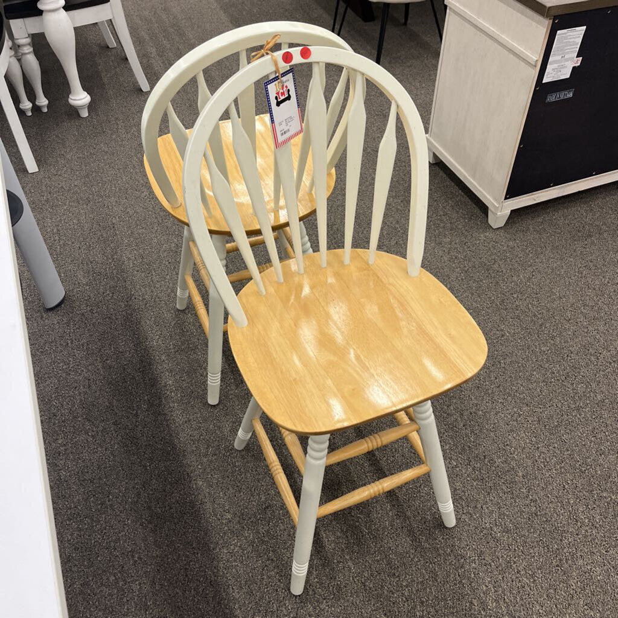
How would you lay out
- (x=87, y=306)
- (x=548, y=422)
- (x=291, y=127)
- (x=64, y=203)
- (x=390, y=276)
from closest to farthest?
(x=291, y=127), (x=390, y=276), (x=548, y=422), (x=87, y=306), (x=64, y=203)

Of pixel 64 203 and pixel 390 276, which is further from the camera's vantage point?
pixel 64 203

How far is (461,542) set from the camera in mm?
1346

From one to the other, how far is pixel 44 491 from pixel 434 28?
3.37 metres

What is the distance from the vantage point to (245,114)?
1089mm

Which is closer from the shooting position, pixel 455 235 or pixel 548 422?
pixel 548 422

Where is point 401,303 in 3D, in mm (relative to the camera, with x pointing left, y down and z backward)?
(-178, -10, -1132)

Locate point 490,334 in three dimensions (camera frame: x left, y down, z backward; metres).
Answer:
(-0.55, 0.08, -1.77)

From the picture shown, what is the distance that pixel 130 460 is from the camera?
1.50m

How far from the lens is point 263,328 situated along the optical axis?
1095 mm

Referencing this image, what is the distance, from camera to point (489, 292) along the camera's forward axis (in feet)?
6.23

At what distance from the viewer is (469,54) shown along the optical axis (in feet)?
6.42

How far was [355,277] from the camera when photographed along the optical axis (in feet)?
3.89

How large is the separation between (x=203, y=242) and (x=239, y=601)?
2.61 ft

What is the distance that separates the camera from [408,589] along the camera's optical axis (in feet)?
4.19

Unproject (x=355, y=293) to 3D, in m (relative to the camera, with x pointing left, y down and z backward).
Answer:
(-0.09, -0.03, -1.15)

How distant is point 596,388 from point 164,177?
128 centimetres

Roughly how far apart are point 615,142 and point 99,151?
2020mm

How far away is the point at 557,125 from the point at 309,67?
1.56 m

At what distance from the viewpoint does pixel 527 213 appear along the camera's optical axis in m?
2.18

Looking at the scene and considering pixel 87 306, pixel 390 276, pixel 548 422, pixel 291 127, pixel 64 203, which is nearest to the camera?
pixel 291 127

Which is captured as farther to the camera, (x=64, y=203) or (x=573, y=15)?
(x=64, y=203)

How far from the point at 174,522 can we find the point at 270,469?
0.29 metres
